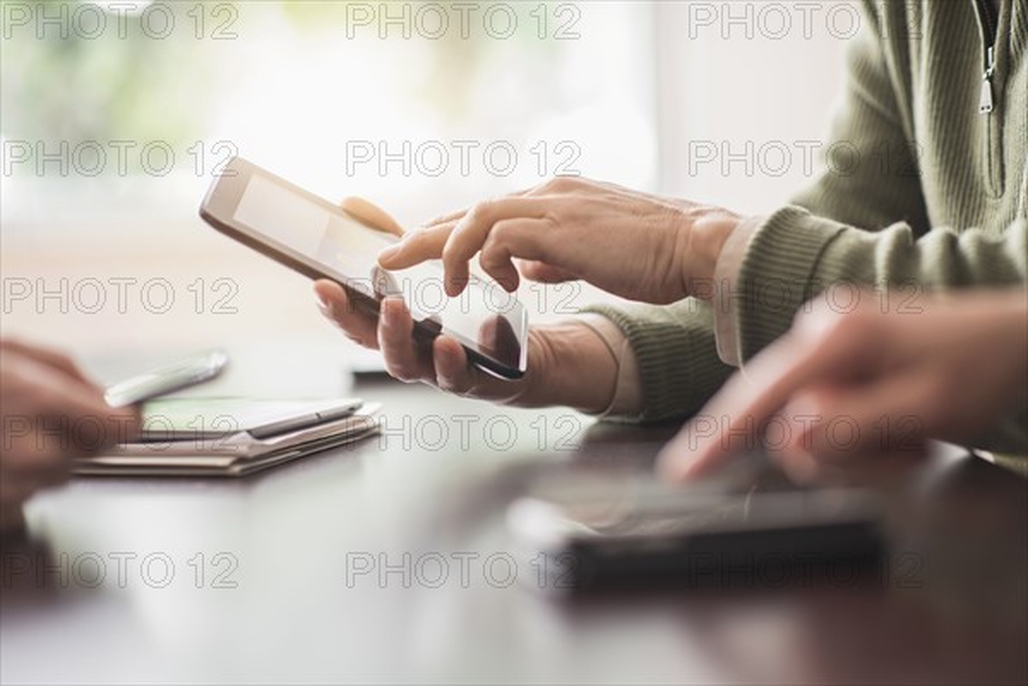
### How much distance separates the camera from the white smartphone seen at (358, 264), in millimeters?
818 millimeters.

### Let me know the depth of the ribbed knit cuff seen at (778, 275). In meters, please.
0.707 meters.

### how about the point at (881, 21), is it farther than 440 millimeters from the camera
Yes.

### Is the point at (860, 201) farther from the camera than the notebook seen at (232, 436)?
Yes.

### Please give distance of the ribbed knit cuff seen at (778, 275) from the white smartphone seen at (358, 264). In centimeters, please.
20.8 centimeters.

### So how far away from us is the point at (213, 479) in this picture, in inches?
28.1 inches.

